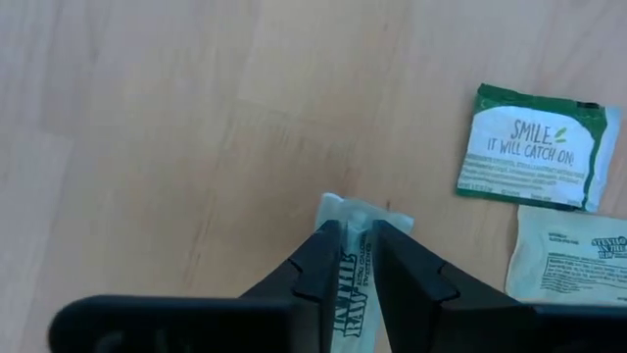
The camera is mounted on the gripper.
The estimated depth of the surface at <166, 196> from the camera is 10.4 centimeters.
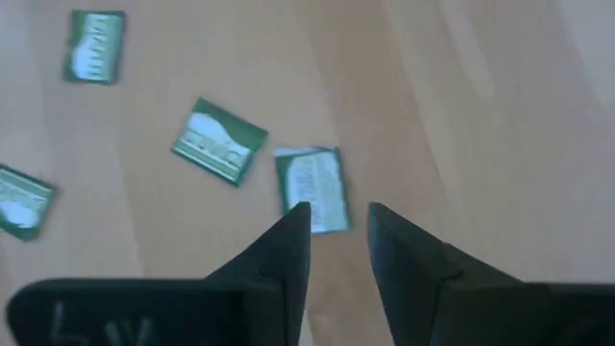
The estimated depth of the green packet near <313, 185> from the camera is 18.3 centimeters.
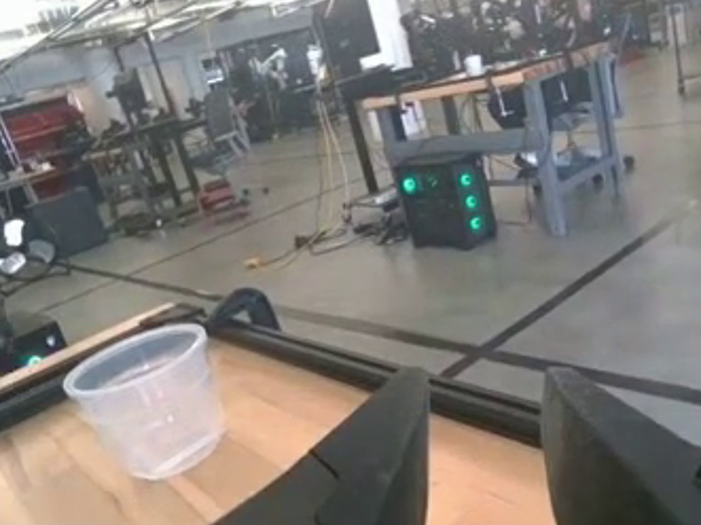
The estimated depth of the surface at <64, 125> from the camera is 479.1 centimeters.
